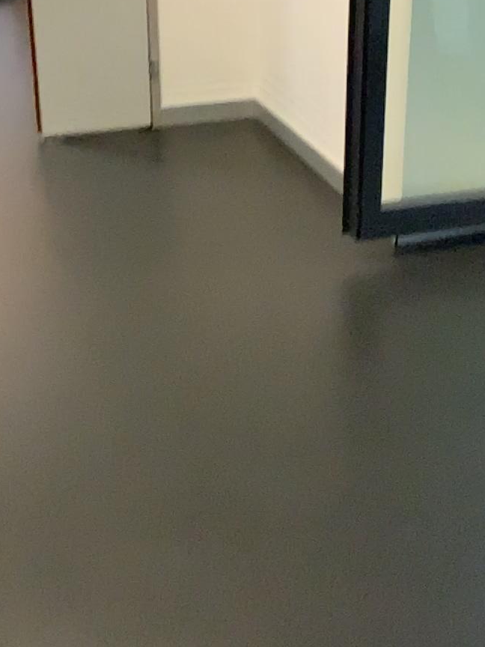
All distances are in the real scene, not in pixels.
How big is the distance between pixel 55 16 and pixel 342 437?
7.68 ft

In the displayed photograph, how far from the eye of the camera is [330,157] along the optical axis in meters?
3.98

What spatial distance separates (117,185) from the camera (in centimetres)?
405

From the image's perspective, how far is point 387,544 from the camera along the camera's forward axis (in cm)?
226

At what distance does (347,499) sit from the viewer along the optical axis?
2388 mm

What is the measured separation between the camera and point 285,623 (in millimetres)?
2073

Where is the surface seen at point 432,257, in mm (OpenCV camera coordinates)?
(541, -187, 3412)

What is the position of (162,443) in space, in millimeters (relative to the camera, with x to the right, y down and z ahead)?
(-172, 256, 2586)

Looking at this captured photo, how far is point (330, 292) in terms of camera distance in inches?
127

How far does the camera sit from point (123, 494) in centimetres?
242

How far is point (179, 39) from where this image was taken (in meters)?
4.48

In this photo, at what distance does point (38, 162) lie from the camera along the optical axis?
4.27 metres

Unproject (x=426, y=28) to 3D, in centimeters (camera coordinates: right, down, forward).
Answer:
(50, -80, 319)
